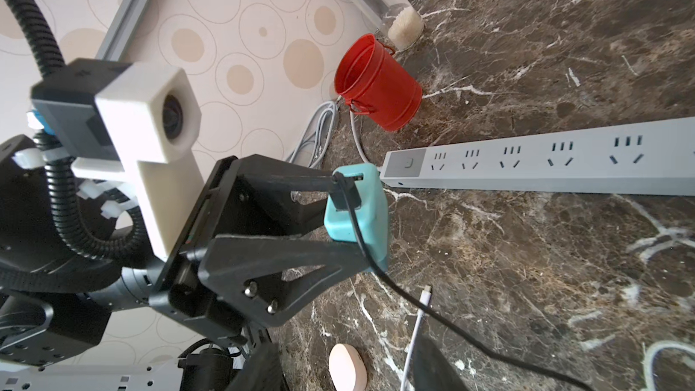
- Which direction, left or right, do you sweep the power strip at (650, 158) to get it farther from the gripper, as the camera sees it?
- Right.
- Answer false or true: the teal charger at (374, 217) is to the right of the power strip at (650, 158).
- False.
- In the OpenGL convention, where the camera looks down the negative z axis, which object has the more negative z value, the teal charger at (374, 217) or the power strip at (650, 158)?
- The power strip.
- Which of the teal charger at (374, 217) or the power strip at (650, 158) has the larger y coordinate if y increases downward in the image?
- The teal charger.
